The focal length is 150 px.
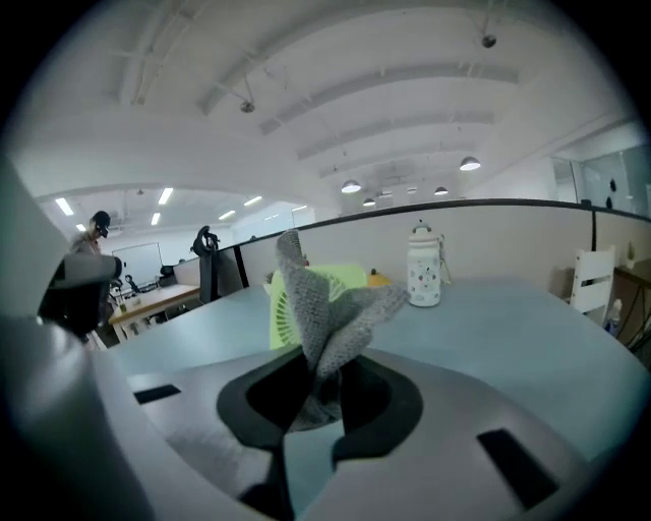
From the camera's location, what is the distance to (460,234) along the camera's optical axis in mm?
386

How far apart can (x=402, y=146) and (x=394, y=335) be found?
5.255 metres

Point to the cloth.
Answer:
[323,306]

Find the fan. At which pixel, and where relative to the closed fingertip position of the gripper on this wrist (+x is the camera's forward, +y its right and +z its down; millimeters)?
[277,310], offset (91, -58, 8)

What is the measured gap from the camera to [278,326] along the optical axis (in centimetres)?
19.3

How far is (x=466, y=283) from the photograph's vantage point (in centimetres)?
37.0

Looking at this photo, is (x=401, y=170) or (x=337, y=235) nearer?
(x=337, y=235)

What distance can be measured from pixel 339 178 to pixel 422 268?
5823mm

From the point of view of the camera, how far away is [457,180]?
3995 millimetres

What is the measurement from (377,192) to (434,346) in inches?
247.71

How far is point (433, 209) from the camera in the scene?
0.408 metres

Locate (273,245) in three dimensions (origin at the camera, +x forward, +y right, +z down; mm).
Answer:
(708, -250, -94)

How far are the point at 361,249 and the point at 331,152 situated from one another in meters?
4.481

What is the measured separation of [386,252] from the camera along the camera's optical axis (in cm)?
50.0

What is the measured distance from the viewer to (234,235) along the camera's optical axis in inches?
223.70

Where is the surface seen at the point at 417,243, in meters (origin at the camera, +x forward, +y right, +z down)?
(0.305, 0.201, -0.047)

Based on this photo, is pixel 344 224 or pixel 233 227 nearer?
pixel 344 224

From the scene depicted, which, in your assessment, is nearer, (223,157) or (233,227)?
(223,157)

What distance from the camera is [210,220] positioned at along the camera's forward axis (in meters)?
4.512
